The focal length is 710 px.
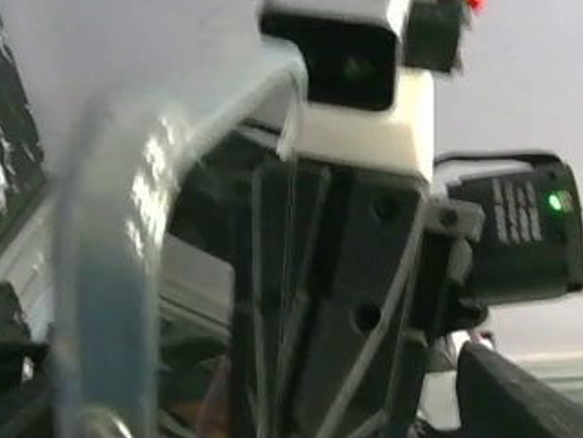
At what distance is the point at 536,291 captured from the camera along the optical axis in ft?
0.966

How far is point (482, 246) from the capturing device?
11.35 inches

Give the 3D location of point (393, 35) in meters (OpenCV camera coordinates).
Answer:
(0.028, -0.051, 0.201)

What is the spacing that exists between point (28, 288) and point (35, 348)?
0.144 metres

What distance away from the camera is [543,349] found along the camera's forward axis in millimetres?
847

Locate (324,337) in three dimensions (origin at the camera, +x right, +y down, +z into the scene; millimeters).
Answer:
(9, 33, 198)

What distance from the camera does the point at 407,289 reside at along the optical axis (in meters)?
0.218

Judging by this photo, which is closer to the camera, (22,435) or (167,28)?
(22,435)

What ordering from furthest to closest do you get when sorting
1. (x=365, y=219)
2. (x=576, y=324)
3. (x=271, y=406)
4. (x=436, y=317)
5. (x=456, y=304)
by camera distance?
(x=576, y=324) → (x=456, y=304) → (x=436, y=317) → (x=365, y=219) → (x=271, y=406)

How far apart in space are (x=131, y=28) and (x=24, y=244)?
22.3cm

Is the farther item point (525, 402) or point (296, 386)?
point (296, 386)

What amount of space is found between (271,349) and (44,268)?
0.542 m

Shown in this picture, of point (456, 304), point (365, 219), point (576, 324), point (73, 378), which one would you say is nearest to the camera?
point (73, 378)

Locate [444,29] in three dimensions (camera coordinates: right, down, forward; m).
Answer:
(0.044, -0.055, 0.210)

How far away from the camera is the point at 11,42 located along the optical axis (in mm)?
670

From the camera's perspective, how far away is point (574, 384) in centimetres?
82.5

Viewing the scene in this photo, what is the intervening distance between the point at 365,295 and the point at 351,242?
16mm

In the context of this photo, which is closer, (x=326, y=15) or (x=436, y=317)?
(x=326, y=15)

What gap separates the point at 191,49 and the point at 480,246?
0.459m

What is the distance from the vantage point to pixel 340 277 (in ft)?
0.670

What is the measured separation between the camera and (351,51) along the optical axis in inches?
8.24

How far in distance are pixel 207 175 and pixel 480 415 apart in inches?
4.92

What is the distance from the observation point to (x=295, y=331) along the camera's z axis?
201mm
